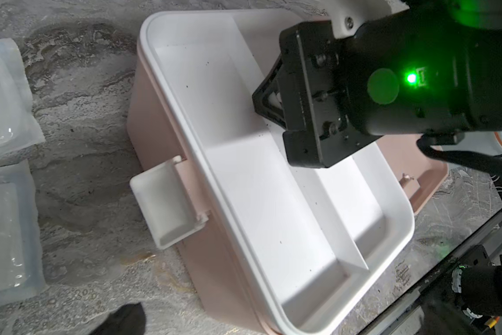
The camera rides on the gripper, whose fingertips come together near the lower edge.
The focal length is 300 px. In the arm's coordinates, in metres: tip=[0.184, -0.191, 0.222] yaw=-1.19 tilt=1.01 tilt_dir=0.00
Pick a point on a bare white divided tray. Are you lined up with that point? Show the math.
Bare white divided tray: at (317, 226)
Going straight down, the gripper lands at: (162, 311)
Gap right in the picture ≈ 0.088 m
Gap up in the picture ≈ 0.058 m
Picture right, in the arm's axes = (cos(yaw), sin(yaw)) = (cos(-1.19), sin(-1.19)) = (0.372, -0.928)
Picture up, in the arm's axes = (-sin(yaw), cos(yaw)) = (0.928, 0.372)
Move = gap right × picture right + gap up × picture up = 0.088 × (0.372, -0.928) + 0.058 × (0.928, 0.372) = (0.087, -0.060) m
Goal = tip + move = (0.184, -0.191) + (0.087, -0.060) = (0.271, -0.251) m
Distance to move = √(0.087² + (-0.060)²) = 0.106 m
Lined up (within 0.02 m)? 0.106 ≥ 0.02, so no
